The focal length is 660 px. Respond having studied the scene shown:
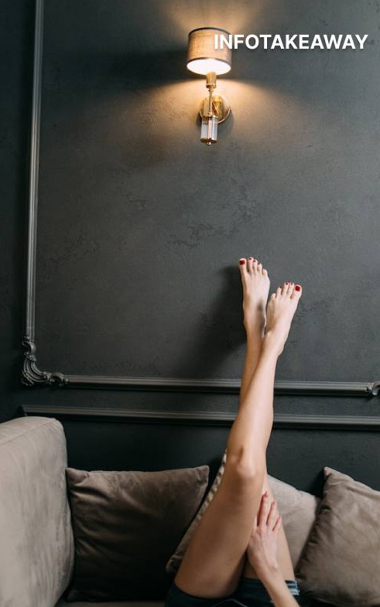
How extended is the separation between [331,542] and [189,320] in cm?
90

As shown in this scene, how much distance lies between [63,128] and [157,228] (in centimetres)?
52

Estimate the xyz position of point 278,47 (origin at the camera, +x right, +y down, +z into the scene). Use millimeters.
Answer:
(322, -935, 2419)

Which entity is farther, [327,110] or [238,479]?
[327,110]

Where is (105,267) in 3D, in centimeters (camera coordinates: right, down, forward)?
(-31, -13, 247)

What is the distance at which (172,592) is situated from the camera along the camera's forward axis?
1.93m

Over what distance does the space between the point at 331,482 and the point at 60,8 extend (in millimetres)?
2004

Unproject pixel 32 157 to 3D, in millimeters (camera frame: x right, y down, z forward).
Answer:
(-586, -545, 2470)

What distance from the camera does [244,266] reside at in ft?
7.87

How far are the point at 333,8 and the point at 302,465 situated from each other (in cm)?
167

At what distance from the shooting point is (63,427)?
244 centimetres

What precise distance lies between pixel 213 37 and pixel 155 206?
62 cm

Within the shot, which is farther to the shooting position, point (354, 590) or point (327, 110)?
point (327, 110)

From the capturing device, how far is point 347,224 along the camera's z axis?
241 cm

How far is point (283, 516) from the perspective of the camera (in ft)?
7.35

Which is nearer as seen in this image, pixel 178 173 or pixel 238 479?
pixel 238 479

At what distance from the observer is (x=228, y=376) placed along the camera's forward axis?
2421mm

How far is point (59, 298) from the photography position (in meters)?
2.48

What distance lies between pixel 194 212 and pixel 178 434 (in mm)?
824

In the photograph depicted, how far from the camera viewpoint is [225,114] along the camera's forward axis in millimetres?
2423

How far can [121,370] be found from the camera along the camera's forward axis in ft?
8.07
